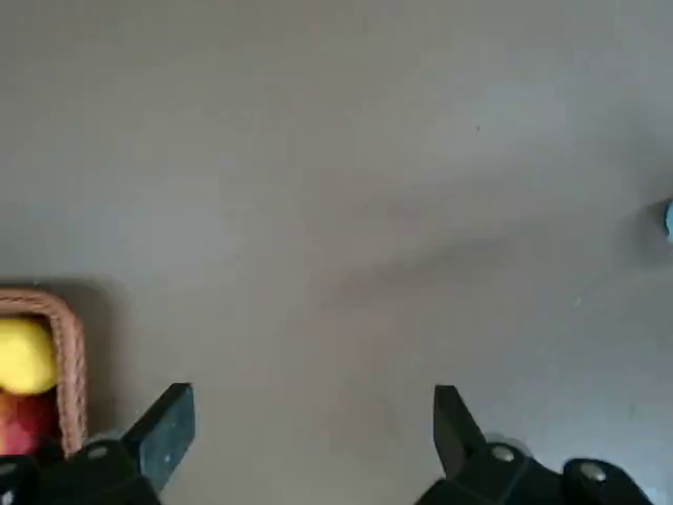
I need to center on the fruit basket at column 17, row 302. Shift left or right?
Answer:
left
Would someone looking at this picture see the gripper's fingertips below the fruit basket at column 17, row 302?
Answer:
yes
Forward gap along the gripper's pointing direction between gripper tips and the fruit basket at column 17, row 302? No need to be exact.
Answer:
about 9 inches
